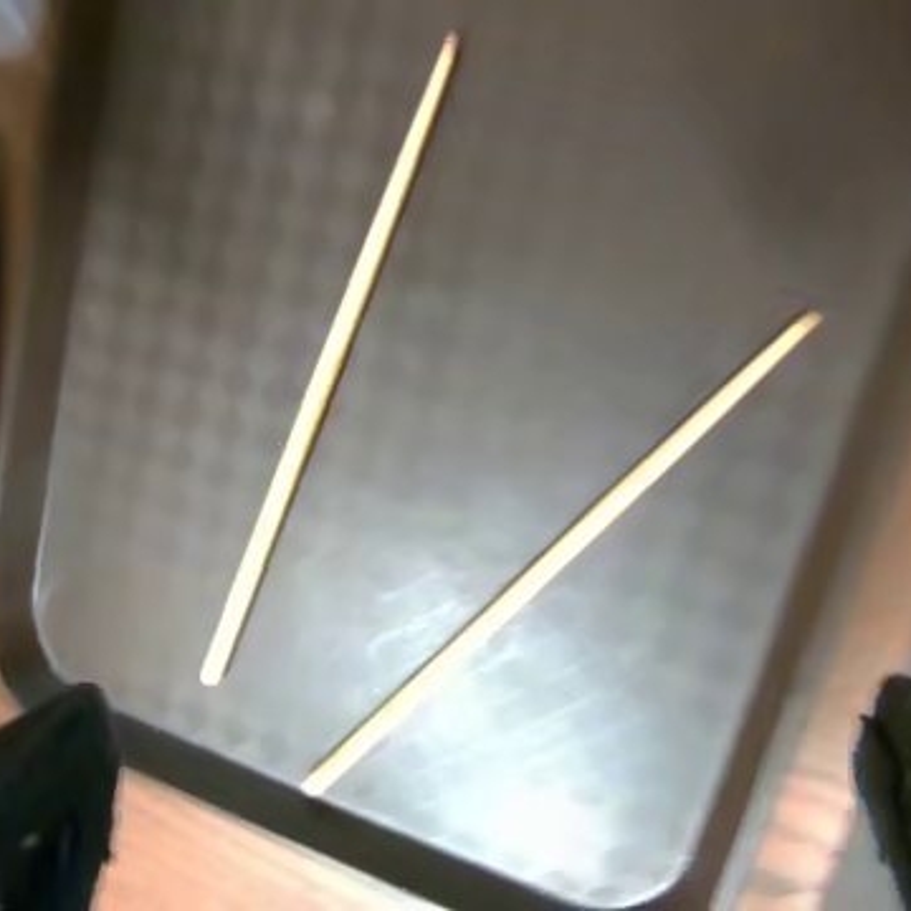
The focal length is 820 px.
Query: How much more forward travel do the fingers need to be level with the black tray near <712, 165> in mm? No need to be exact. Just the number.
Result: 178
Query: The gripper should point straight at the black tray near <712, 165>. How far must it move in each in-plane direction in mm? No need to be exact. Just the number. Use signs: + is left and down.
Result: -67, -48
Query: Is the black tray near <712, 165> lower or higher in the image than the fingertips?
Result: higher
